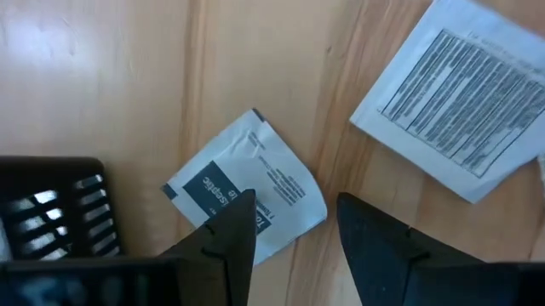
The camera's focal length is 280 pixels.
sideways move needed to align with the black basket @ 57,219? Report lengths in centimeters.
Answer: left by 8.8 centimeters
